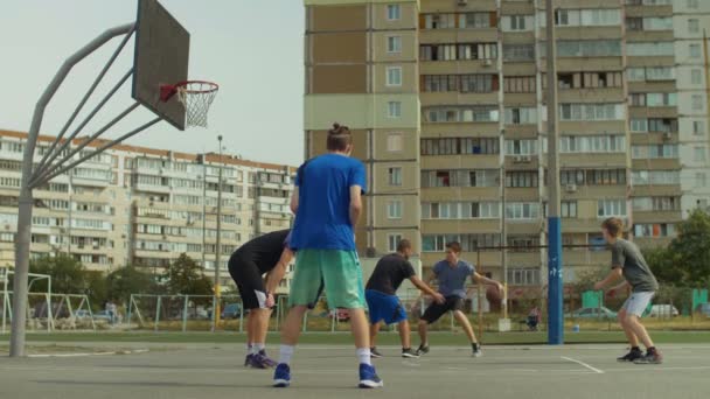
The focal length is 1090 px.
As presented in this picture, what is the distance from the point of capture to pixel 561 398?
7.49 meters

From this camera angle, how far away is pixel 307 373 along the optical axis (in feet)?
33.9

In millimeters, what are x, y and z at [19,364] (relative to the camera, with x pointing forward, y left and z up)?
(12078, 3726, -1834)

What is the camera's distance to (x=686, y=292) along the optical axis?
140 ft

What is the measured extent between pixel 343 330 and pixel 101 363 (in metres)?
27.3

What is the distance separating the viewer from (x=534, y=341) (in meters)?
23.2

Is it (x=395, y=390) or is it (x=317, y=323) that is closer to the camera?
(x=395, y=390)

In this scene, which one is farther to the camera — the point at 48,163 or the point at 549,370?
the point at 48,163

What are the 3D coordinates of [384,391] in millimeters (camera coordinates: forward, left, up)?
(8008, -219, -1413)

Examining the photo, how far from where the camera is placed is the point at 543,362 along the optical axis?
1289 cm

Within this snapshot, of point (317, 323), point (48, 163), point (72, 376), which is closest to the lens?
point (72, 376)

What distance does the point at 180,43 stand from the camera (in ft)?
55.7

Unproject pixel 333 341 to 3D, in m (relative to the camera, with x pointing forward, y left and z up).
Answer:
(25.56, 0.51, -3.33)

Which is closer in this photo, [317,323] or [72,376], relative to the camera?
[72,376]

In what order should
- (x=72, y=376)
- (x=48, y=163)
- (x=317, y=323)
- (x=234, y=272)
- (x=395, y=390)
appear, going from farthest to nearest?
(x=317, y=323)
(x=48, y=163)
(x=234, y=272)
(x=72, y=376)
(x=395, y=390)

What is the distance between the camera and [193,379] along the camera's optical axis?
30.7ft

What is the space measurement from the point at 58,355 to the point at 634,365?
7.81 metres

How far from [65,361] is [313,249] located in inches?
235

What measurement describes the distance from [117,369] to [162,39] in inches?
249

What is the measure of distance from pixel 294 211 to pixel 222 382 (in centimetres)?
161

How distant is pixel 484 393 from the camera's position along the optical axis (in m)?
7.89

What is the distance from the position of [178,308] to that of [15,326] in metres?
26.2

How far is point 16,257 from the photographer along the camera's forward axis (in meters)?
14.4
